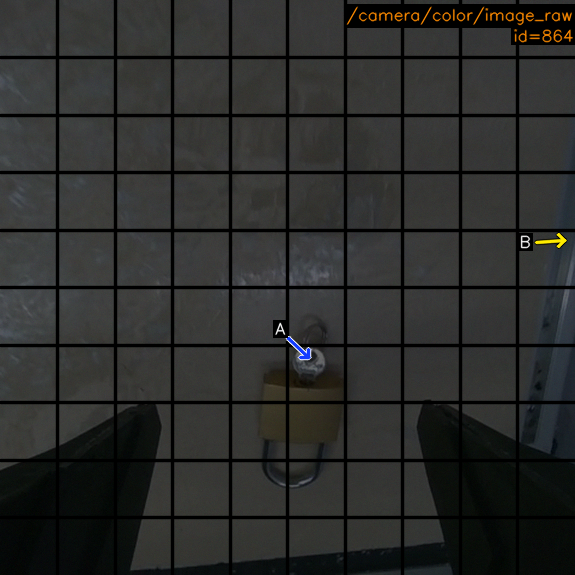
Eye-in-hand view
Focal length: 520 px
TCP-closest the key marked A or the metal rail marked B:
the key
